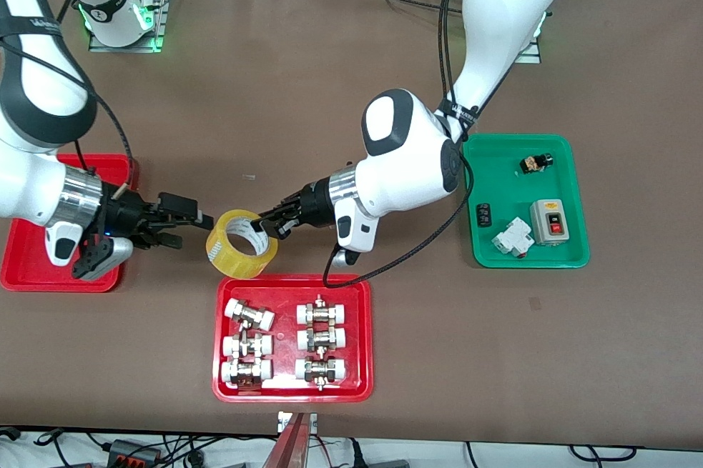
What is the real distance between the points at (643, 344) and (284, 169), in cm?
89.3
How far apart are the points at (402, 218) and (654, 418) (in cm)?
65.8
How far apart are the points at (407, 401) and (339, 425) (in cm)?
15.3
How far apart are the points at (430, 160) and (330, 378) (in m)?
0.557
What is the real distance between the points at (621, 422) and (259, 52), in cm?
120.4
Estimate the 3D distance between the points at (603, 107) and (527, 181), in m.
0.310
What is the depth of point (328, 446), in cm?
95.8
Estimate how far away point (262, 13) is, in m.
1.295
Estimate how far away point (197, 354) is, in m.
1.012
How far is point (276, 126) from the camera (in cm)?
119.6
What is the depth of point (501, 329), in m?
1.026
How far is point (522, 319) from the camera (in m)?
1.034
